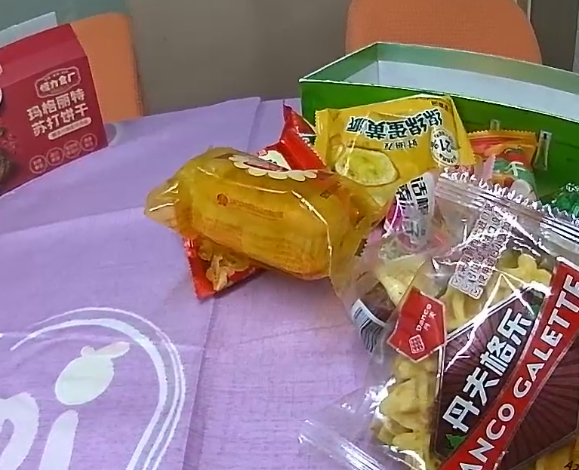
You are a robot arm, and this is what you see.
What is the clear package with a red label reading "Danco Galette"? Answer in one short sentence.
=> It is a bag of pale yellow snack pieces.
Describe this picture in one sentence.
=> Several packaged snacks in yellow, red and clear wrappers lie on a table with a purple cloth, with a red box on the left, an open green box behind them and orange chairs in the background.
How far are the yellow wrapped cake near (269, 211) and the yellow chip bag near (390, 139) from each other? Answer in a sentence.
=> Going straight from the yellow wrapped cake near (269, 211) to the yellow chip bag near (390, 139) covers 0.111 metres.
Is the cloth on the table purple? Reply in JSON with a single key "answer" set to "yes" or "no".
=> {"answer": "yes"}
